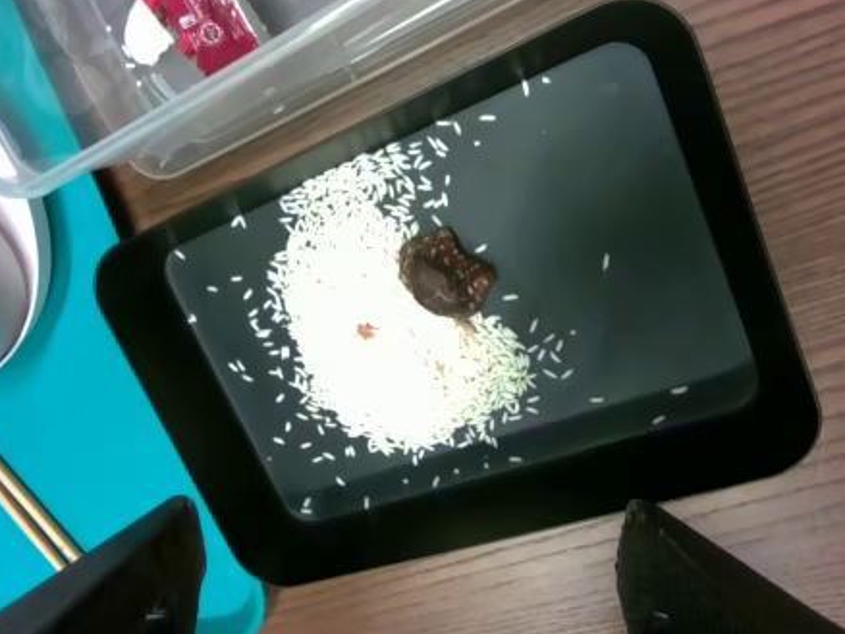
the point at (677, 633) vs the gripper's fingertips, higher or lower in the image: Lower
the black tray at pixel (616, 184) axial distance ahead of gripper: 7.3 in
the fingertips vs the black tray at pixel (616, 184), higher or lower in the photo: Lower
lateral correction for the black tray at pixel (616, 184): Right
